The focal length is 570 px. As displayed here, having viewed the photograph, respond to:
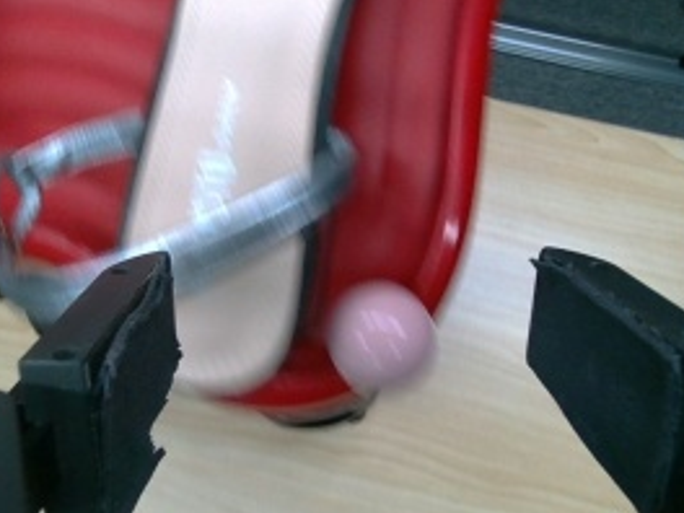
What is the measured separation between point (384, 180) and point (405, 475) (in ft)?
1.17

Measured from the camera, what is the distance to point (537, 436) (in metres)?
0.48

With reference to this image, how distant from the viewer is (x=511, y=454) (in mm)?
477

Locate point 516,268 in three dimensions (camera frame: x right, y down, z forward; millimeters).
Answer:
(159, 10, 527)

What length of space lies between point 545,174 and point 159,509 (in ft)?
1.52

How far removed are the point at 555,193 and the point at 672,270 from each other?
0.12 meters

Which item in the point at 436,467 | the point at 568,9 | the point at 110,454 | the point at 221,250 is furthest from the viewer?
the point at 568,9

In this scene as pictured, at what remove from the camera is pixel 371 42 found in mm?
180

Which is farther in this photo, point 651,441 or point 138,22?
point 138,22

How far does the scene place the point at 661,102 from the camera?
137.9cm

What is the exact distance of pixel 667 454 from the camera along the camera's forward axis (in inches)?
2.86

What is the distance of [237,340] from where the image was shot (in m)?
0.17

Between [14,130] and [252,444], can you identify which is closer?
[14,130]

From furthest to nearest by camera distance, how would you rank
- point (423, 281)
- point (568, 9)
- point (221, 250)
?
point (568, 9), point (423, 281), point (221, 250)

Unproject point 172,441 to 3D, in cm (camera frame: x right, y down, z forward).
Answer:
(-14.6, 16.0, 47.9)

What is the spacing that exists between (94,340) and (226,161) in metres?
0.09

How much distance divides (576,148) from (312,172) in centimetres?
48.5

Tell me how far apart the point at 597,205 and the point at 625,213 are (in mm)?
27

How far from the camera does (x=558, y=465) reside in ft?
1.56

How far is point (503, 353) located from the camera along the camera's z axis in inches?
19.80

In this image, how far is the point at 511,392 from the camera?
49.3cm

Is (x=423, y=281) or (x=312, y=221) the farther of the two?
(x=423, y=281)

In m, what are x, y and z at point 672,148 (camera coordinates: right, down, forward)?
(0.322, -0.106, 0.566)
